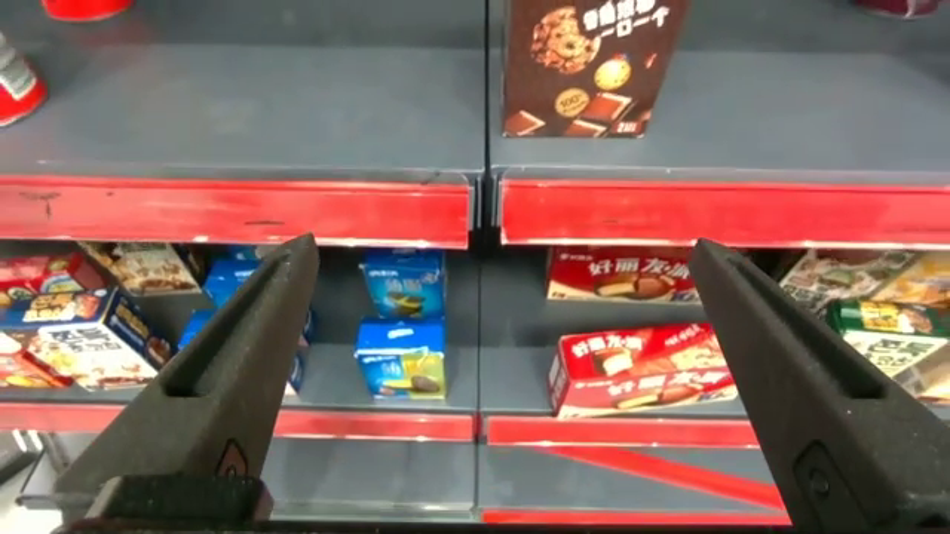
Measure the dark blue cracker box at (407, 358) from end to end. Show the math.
Actual size ≈ 9.2 cm
Endpoints: (356, 358), (443, 358)
Size in pixels = 443 - 356 = 87 px
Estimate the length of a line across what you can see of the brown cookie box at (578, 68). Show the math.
Actual size ≈ 8.5 cm
Endpoints: (505, 68), (665, 68)
Size in pixels = 665 - 505 = 160 px
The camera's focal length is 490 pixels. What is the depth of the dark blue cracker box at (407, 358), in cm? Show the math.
Distance = focal length × actual size / size in pixels = 490 × 9.2 / 87 = 51.8 cm
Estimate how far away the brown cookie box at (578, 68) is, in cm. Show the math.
Distance = focal length × actual size / size in pixels = 490 × 8.5 / 160 = 26.0 cm
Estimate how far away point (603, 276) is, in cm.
64.4
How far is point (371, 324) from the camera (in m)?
0.52
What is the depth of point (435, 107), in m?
0.32
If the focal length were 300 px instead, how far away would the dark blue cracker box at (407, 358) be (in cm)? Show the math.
Distance = focal length × actual size / size in pixels = 300 × 9.2 / 87 = 31.7 cm
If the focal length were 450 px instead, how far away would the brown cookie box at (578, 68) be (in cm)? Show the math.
Distance = focal length × actual size / size in pixels = 450 × 8.5 / 160 = 23.9 cm
